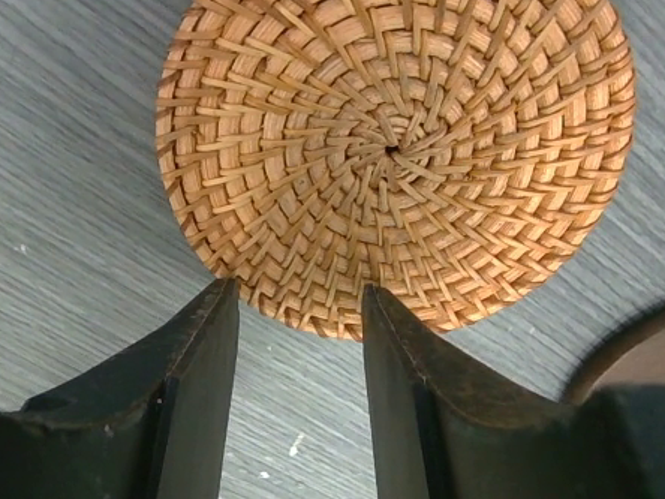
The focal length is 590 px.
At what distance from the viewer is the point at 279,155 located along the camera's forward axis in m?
0.13

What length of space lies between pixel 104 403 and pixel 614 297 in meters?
0.14

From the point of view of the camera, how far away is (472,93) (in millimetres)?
128

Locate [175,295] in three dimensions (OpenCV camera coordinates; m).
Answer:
(-0.042, 0.012, 0.156)

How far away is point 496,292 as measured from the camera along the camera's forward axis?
14.9 cm

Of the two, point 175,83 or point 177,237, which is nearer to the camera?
point 175,83

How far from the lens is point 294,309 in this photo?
0.15 meters

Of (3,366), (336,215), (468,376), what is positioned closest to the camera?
(468,376)

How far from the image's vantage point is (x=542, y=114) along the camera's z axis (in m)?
0.13

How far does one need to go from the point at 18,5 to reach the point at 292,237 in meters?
0.08

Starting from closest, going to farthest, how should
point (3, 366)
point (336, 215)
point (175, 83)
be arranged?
1. point (175, 83)
2. point (336, 215)
3. point (3, 366)

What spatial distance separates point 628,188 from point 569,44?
45 mm

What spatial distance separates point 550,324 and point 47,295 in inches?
5.47

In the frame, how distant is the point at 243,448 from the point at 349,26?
133 mm

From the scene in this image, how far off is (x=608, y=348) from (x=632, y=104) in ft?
0.25

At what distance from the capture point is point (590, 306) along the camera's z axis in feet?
0.55

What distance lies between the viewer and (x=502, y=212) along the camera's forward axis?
14.0cm

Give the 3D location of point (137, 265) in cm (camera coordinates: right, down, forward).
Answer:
(-5.1, 0.4, 15.1)

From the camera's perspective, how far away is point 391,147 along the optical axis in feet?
0.45

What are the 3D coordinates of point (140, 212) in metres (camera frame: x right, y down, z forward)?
(-0.048, -0.009, 0.143)

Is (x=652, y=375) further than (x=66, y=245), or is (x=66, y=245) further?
(x=652, y=375)

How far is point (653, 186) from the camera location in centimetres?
14.8

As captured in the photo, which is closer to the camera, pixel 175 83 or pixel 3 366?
pixel 175 83
